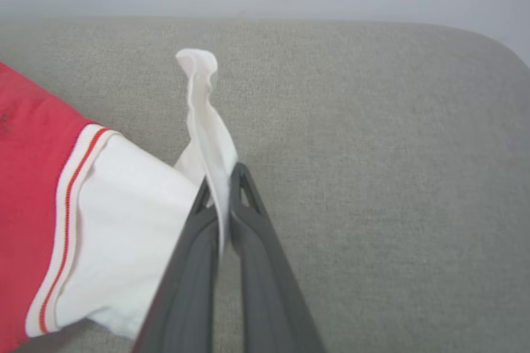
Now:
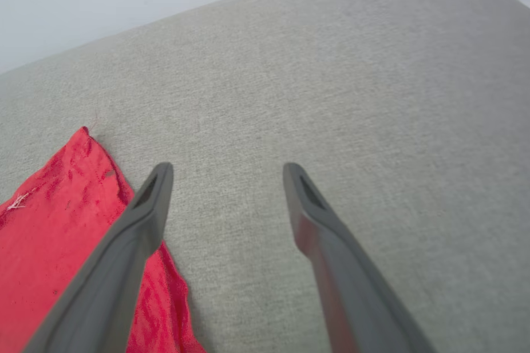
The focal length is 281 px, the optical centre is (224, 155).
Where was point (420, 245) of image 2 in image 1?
out of view
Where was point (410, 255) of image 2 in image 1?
out of view
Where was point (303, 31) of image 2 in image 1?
[360, 114]
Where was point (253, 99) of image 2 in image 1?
[288, 190]
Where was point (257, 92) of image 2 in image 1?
[295, 182]
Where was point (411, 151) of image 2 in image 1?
[436, 321]
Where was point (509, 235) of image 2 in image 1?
out of view
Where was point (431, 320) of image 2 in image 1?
out of view
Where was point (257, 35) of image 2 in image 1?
[309, 98]
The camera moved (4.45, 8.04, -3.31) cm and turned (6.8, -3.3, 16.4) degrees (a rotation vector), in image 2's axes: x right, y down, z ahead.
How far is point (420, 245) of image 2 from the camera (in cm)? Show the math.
In image 1: out of view, so can't triangulate
Estimated depth ≈ 15.0 cm
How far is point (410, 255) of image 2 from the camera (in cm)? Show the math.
In image 1: out of view, so can't triangulate
Estimated depth ≈ 14.9 cm
